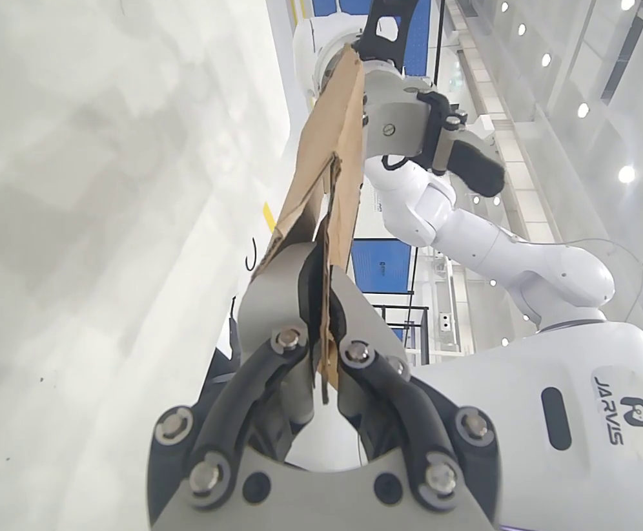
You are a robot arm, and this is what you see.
What is the distance between the camera and pixel x=587, y=382?
A) 208 mm
B) 129 mm
C) 535 mm
D) 334 mm
-> D
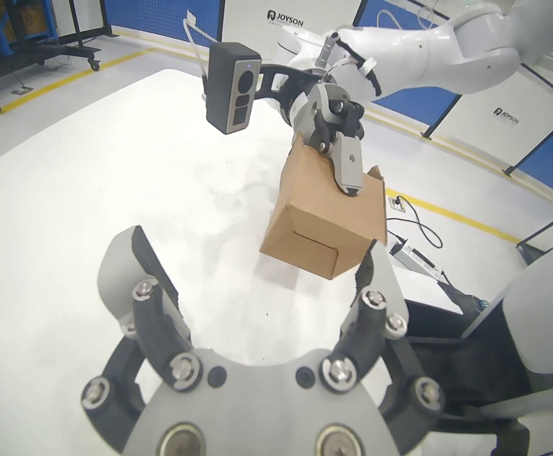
What is the distance between the camera and the power adapter at pixel x=414, y=258?
A) 111 mm
B) 1135 mm
C) 241 mm
D) 523 mm
-> B
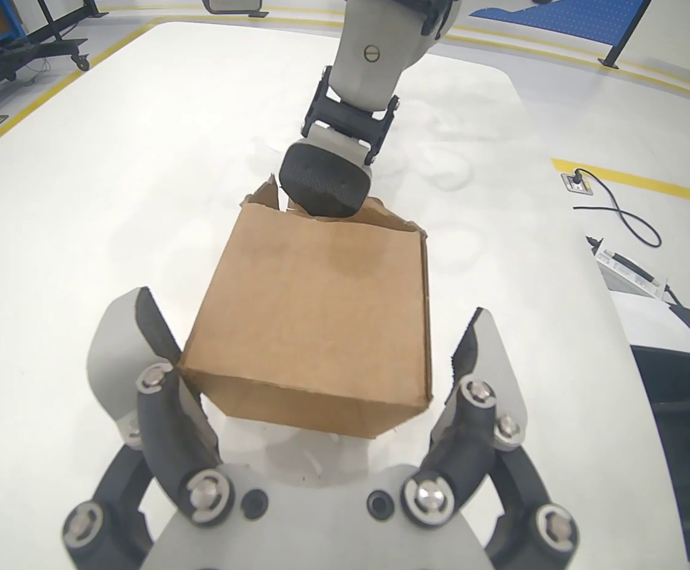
What is the distance between the camera and pixel x=203, y=209?
A) 237 mm
B) 128 mm
-> A
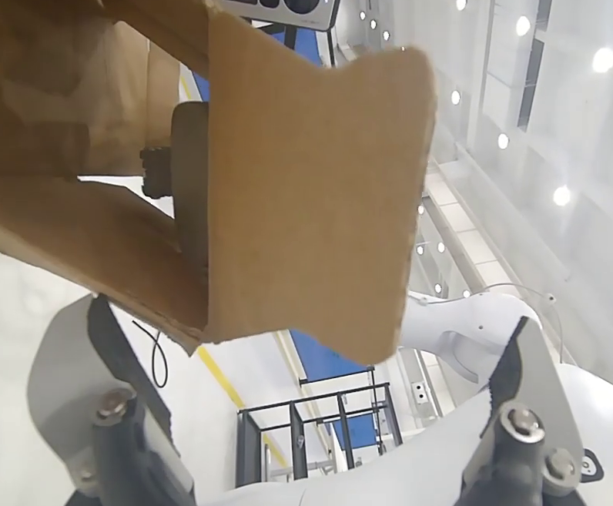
What is the distance between the camera and pixel x=601, y=90?
A) 8119 mm
B) 3629 mm
C) 5428 mm
D) 2426 mm
-> B
